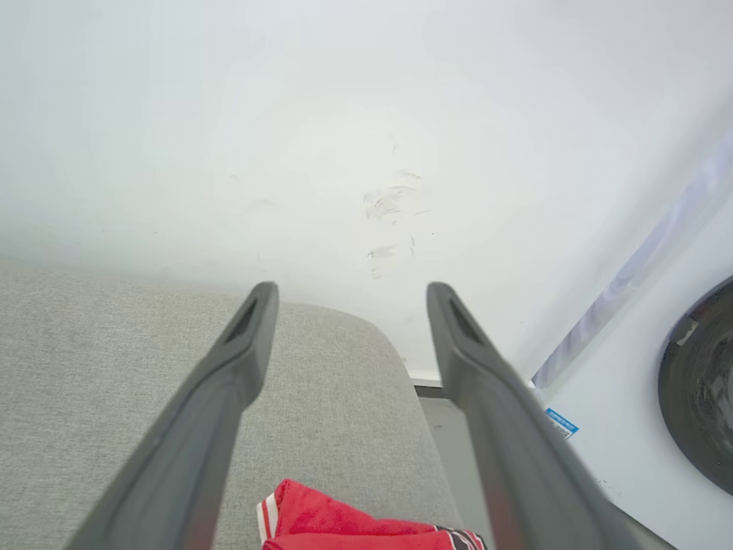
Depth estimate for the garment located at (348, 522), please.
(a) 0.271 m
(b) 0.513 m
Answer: (a) 0.271 m
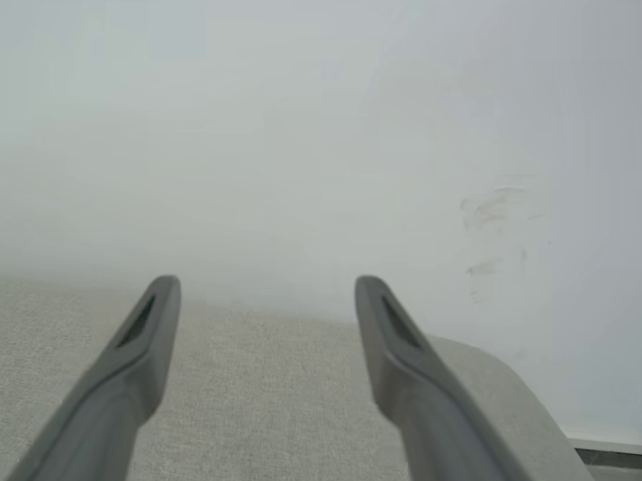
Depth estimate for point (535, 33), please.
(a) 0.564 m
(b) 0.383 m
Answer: (a) 0.564 m
